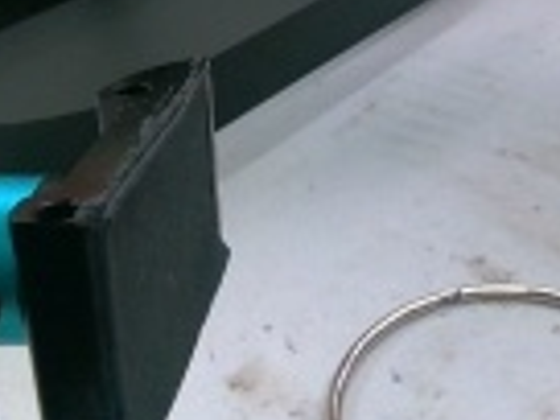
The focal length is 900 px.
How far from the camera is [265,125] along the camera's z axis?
32.9 centimetres

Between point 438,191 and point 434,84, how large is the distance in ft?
0.22

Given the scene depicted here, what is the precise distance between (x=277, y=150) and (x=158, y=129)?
22.6 cm

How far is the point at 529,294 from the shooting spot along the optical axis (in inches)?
9.83

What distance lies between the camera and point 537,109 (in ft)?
1.06

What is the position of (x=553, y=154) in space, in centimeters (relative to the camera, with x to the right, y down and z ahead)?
(9.5, -1.9, 30.0)

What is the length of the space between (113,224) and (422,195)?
0.722 feet

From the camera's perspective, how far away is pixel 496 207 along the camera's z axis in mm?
281

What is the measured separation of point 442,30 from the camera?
0.37 meters

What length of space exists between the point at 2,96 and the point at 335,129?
13.3cm

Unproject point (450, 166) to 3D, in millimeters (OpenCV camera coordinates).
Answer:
(59, -15, 300)

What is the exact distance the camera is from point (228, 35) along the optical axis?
386 millimetres

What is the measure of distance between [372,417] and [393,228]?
0.231 ft

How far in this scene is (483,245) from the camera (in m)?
0.27

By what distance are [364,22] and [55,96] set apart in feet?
0.41

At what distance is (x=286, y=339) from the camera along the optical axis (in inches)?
9.79

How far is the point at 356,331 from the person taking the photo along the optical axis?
249 mm

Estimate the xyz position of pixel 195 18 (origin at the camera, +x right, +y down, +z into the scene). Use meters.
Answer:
(-0.037, -0.086, 0.399)
